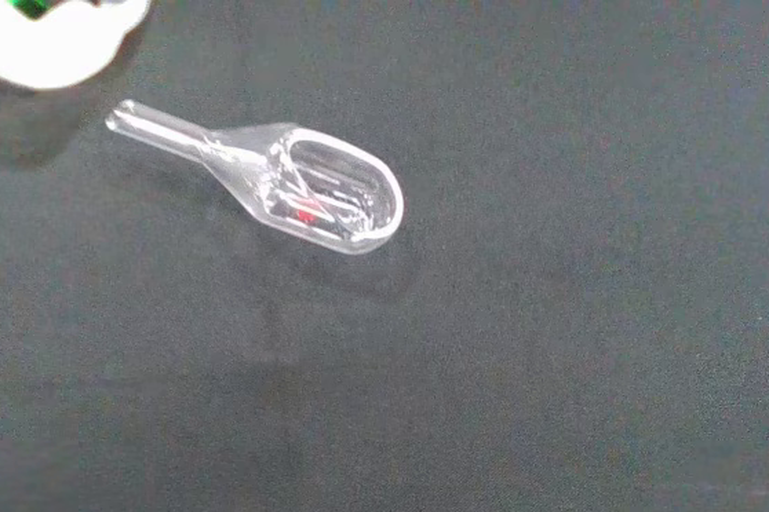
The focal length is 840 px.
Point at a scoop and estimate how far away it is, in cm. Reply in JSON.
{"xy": [305, 182], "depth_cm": 31.9}
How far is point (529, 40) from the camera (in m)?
0.376
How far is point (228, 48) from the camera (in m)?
0.344
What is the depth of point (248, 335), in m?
0.290
